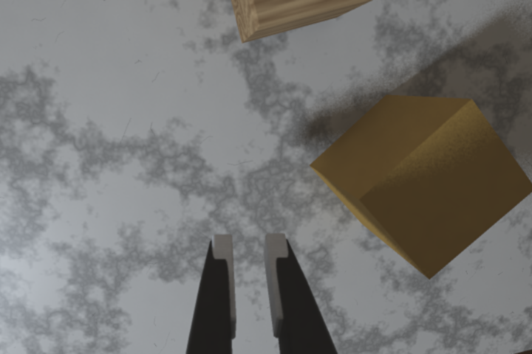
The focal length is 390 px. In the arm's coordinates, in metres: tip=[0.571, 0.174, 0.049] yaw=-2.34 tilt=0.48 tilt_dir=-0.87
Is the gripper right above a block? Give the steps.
Block: pixel (424, 176)
Spot straight below the gripper: (232, 198)
Error right in the image ~ 0.056 m
Error up in the image ~ 0.022 m
Image right, in the arm's axes = (cos(yaw), sin(yaw)) = (cos(-2.34), sin(-2.34)) = (-0.696, -0.718)
Image up, in the arm's axes = (-sin(yaw), cos(yaw)) = (0.718, -0.696)
Move = error right * image right + error up * image up = 0.056 * (-0.696, -0.718) + 0.022 * (0.718, -0.696) = (-0.023, -0.056) m
New position = tip + move = (0.571, 0.174) + (-0.023, -0.056) = (0.548, 0.118) m
Distance to move = sqrt((-0.023)**2 + (-0.056)**2) = 0.061 m
Lined up (within 0.02 m)? 0.061 >= 0.02, so no
